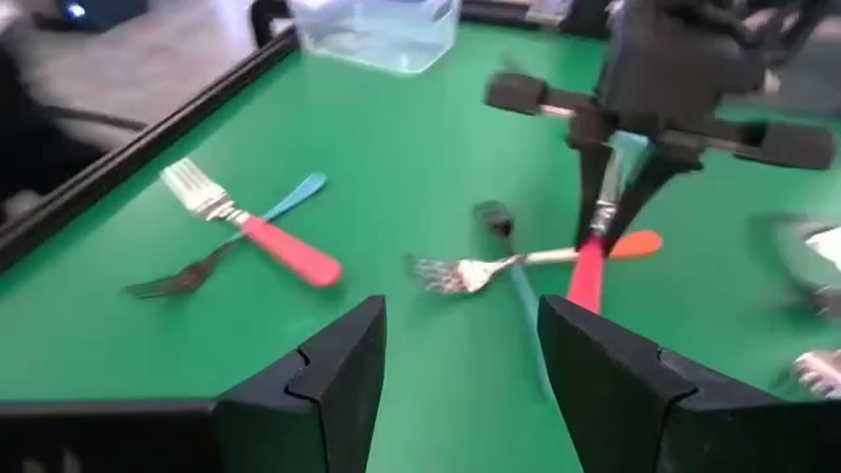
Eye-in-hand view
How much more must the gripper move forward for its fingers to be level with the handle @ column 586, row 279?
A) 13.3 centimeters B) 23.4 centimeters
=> A) 13.3 centimeters
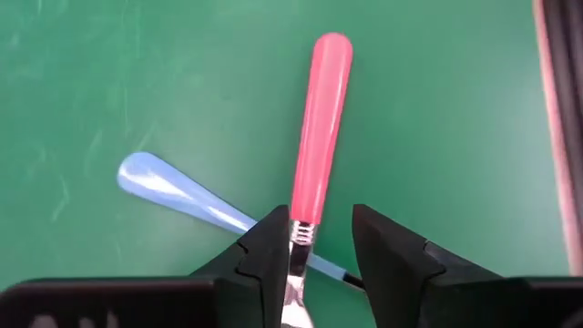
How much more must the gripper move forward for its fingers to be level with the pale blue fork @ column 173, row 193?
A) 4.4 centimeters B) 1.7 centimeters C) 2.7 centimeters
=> C) 2.7 centimeters
